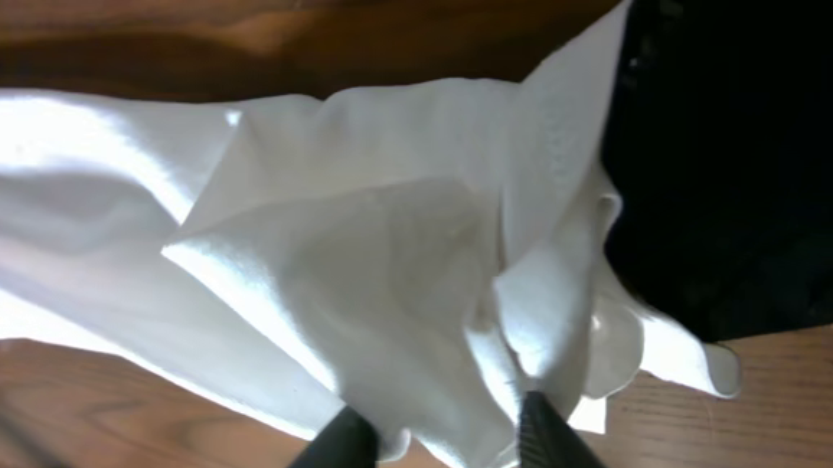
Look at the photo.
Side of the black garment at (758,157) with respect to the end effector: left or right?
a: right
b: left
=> a
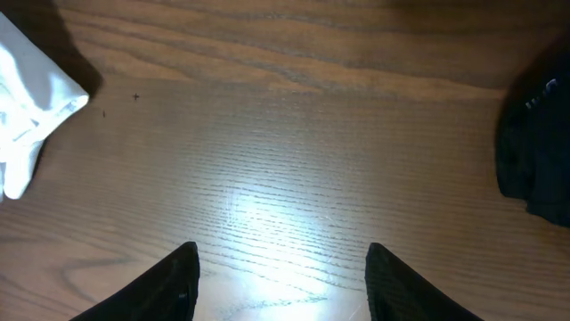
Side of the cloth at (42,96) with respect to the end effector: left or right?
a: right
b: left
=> b
